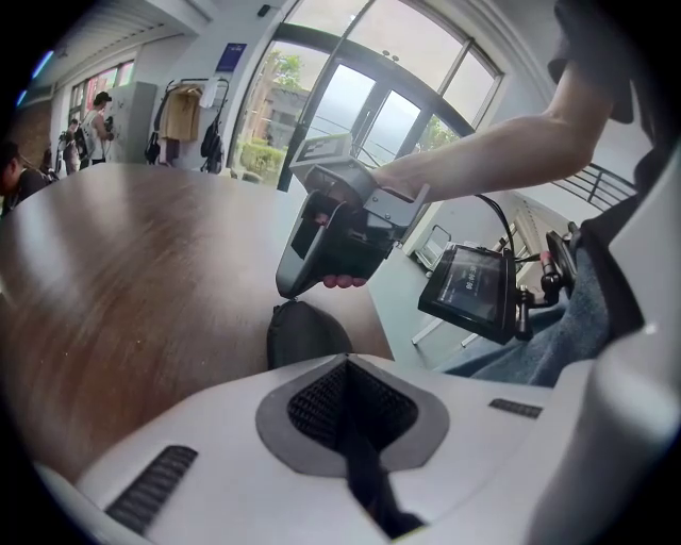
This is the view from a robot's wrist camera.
I need to know which is nearer the camera, the spot at <196, 312> or the spot at <379, 144>.
Answer:
the spot at <196, 312>
depth of the spot at <299, 130>
Answer:
1.92 metres
For this image, determine the depth of the spot at <259, 251>.
Answer:
0.25 metres
What distance separates the spot at <196, 312> from the spot at <381, 135>?
Answer:
3.13 metres
What is the depth value of the spot at <381, 135>?
Answer:
2.12 metres
